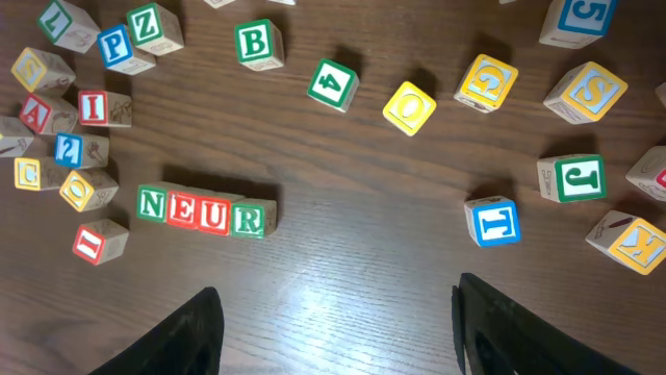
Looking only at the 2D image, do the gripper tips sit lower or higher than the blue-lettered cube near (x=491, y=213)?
Lower.
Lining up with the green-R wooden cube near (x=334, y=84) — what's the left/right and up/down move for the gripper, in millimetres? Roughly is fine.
Right by 2 mm, up by 34 mm.
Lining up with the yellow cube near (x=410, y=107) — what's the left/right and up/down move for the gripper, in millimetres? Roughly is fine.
Right by 58 mm, up by 20 mm.
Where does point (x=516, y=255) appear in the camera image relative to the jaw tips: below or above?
Above.
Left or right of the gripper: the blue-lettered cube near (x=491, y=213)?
Right.
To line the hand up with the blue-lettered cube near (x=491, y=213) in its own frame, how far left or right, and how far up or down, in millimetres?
Right by 117 mm, down by 48 mm.
